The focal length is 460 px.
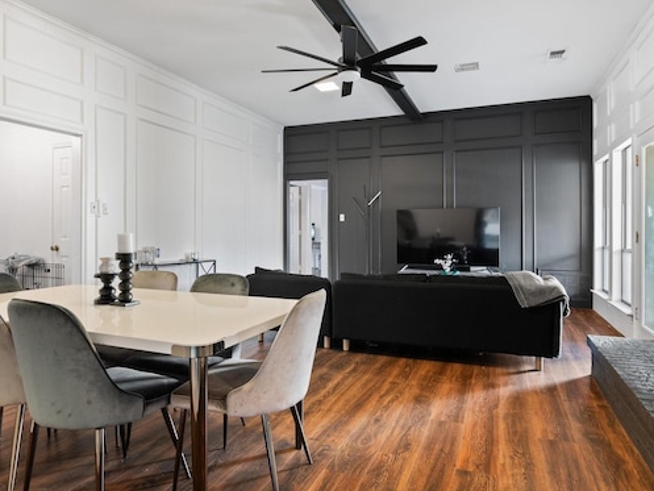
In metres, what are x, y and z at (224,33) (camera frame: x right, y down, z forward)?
(-0.97, -2.00, 4.26)

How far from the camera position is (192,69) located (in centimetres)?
523

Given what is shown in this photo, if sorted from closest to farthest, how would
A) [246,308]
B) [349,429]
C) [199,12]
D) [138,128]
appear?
[246,308] → [349,429] → [199,12] → [138,128]

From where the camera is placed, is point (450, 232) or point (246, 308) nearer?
point (246, 308)

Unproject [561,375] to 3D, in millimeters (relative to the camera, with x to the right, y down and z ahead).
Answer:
(1781, 988, 3563)

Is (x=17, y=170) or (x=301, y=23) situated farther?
(x=17, y=170)

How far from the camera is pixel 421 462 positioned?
2.27 m

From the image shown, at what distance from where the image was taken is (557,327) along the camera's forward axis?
3.61 meters

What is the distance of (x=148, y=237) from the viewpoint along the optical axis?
5.16 m

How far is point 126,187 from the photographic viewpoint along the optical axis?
4.86 metres

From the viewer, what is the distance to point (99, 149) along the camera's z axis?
4508 mm

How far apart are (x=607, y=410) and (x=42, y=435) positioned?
10.9 feet

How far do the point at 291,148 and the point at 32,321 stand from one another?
22.9 feet

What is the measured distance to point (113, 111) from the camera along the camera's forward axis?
4.65 m

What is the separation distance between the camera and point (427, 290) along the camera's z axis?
3867mm

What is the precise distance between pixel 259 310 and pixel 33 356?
0.89 metres

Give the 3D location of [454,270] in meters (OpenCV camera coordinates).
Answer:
(1.87, 0.36, 6.80)

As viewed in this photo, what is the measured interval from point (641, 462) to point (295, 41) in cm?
413

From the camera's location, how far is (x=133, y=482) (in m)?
2.08

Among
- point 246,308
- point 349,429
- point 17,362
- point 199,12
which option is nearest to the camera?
point 17,362

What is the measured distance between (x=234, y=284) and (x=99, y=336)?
1.08 m

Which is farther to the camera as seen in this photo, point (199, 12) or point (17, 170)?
point (17, 170)

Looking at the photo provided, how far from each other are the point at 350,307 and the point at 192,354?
8.83ft
